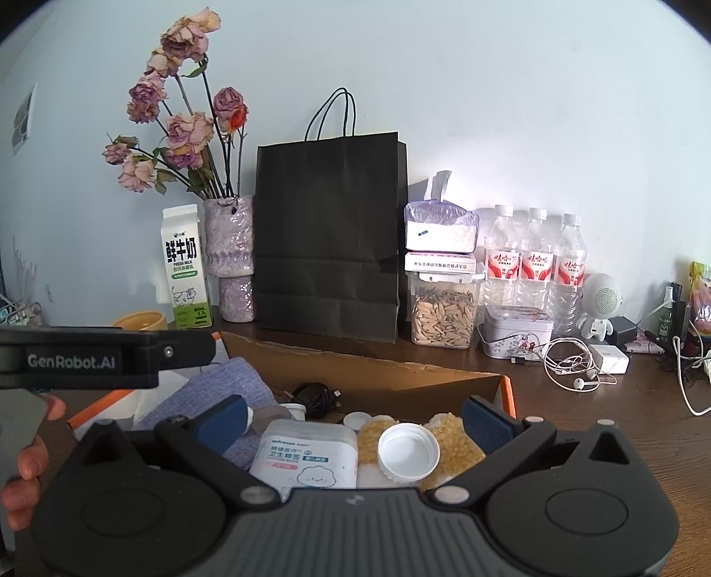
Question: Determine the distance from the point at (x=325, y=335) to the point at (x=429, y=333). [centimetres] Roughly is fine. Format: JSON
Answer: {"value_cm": 17}

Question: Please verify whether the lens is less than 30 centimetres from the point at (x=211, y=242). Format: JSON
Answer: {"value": false}

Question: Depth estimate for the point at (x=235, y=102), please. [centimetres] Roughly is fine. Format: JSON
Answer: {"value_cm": 40}

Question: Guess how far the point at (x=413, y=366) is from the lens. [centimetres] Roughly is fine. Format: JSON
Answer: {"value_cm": 31}

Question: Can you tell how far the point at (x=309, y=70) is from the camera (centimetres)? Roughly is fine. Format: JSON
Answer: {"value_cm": 51}

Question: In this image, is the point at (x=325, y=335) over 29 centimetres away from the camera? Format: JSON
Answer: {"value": true}

